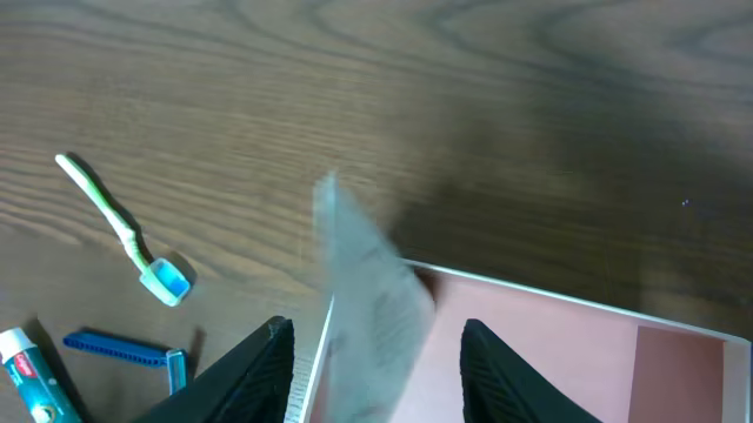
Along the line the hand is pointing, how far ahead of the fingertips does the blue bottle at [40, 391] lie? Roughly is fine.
5 inches.
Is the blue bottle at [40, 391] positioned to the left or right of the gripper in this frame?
Left.
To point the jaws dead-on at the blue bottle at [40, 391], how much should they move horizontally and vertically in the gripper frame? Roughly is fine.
10 inches to the left, then 7 inches down.
